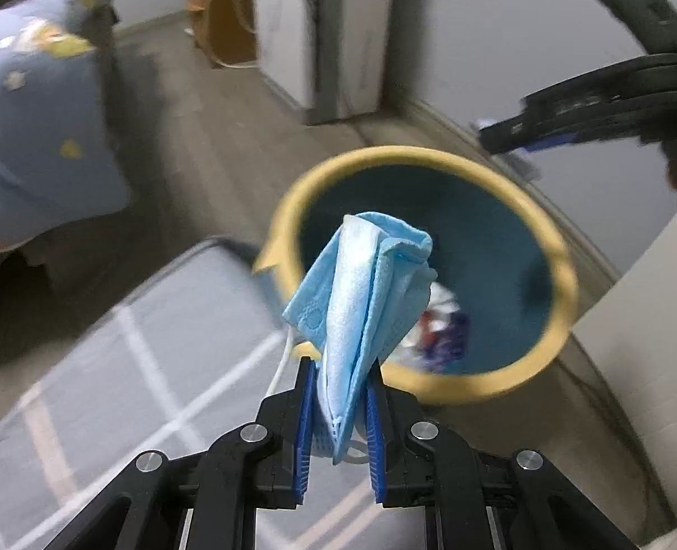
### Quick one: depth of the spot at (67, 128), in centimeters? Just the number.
31

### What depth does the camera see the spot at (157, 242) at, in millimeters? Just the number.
599

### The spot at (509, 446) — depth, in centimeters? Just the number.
41

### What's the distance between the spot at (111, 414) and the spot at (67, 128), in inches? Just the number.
14

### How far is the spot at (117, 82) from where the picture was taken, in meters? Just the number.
1.14

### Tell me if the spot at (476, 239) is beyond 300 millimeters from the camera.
Yes.

